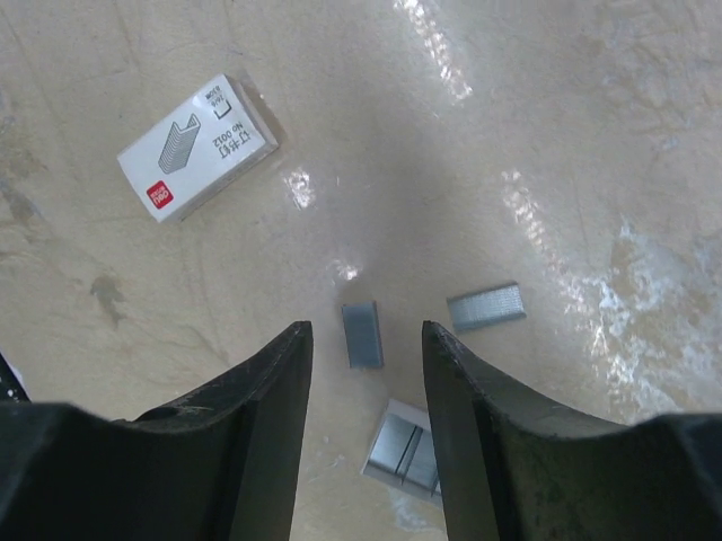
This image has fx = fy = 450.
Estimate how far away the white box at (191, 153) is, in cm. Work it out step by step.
True size ≈ 5.5 cm
Endpoints: (137, 194), (253, 107)
Size in pixels = √((253 - 137)² + (194 - 107)²) = 145 px
Depth = focal length · true size / size in pixels = 450 · 5.5 / 145 = 17.1 cm
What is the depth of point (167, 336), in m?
0.20
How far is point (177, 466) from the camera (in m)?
0.05
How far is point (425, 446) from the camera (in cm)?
17.2
